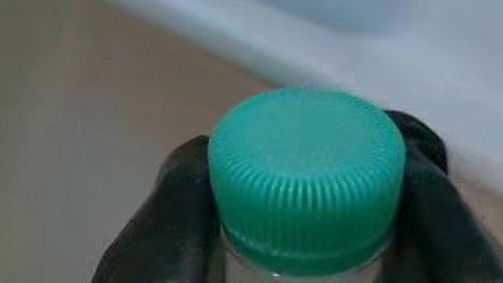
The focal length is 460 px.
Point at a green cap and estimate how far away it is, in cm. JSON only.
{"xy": [307, 163], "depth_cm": 6.8}
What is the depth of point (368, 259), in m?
0.071
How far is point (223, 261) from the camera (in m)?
0.069
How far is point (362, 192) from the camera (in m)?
0.065
